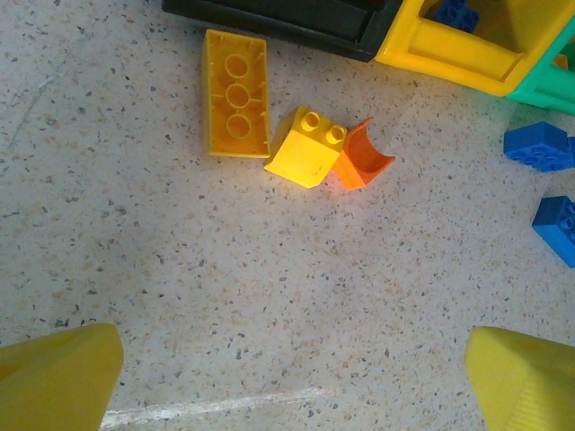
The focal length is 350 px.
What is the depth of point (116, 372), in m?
0.09
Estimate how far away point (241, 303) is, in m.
0.19
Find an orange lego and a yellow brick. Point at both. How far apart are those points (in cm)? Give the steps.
Orange lego: pixel (360, 163), depth ~ 21.3 cm
Yellow brick: pixel (308, 141), depth ~ 18.6 cm
Gap across the image ~ 3.4 cm
Depth gap = 21.3 - 18.6 = 2.7 cm
Distance = sqrt(gap across the image**2 + depth gap**2) = sqrt(3.4**2 + 2.7**2) = 4.3 cm
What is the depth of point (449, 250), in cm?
25.8
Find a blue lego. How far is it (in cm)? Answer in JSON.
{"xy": [540, 145], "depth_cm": 26.8}
